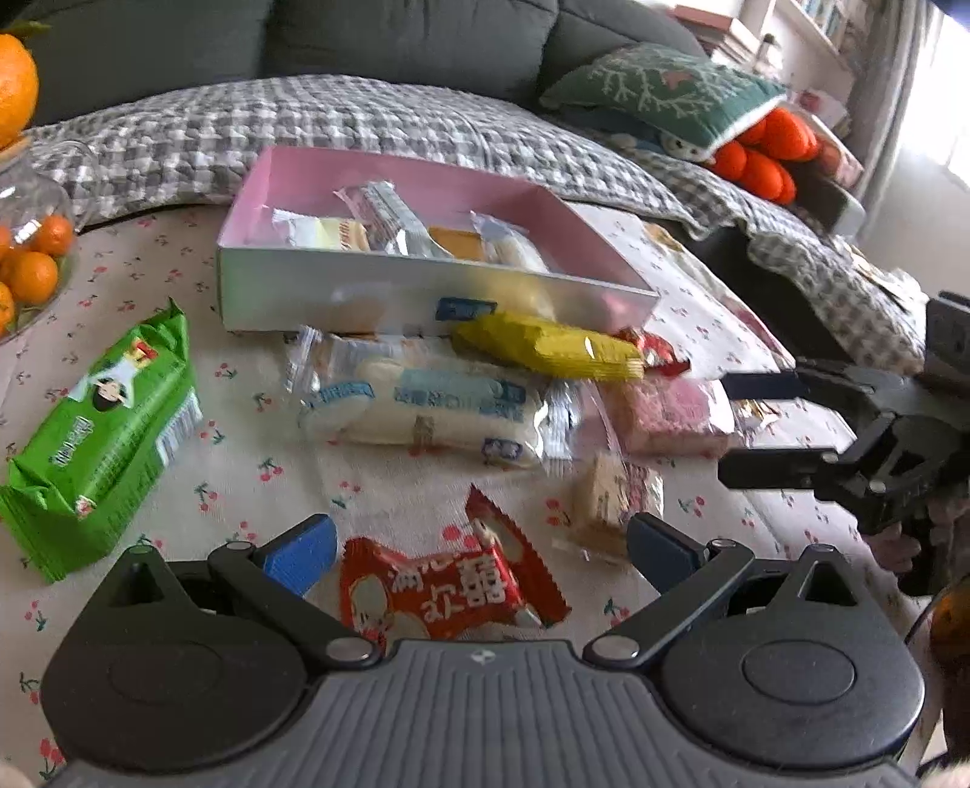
[request] how far away is the yellow pack at x=545, y=345 from the long white pack at x=424, y=413
Give it in m. Format: JSON
[reply] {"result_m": 0.056}
[request] What's the yellow pack at x=545, y=345's width? Give it in m. Format: JSON
[reply] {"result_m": 0.022}
[request] Camera-to-red packet range? Give it in m. Format: JSON
[reply] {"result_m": 0.122}
[request] Between the checked blanket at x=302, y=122 and the green pack at x=102, y=437, which is further from where the shot was taken? Format: JSON
[reply] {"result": "checked blanket"}
[request] Give me the depth of the small biscuit. Give it in m. Format: JSON
[reply] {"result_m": 0.172}
